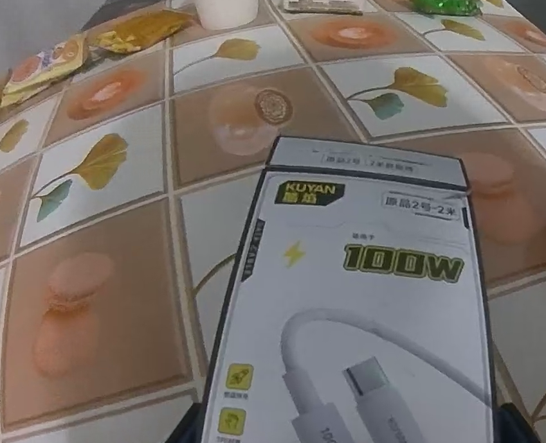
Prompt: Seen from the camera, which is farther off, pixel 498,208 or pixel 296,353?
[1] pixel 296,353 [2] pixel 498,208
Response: [2]

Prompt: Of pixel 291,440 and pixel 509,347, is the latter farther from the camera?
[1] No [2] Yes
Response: [2]

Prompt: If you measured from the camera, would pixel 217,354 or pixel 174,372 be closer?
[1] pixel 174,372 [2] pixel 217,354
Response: [2]

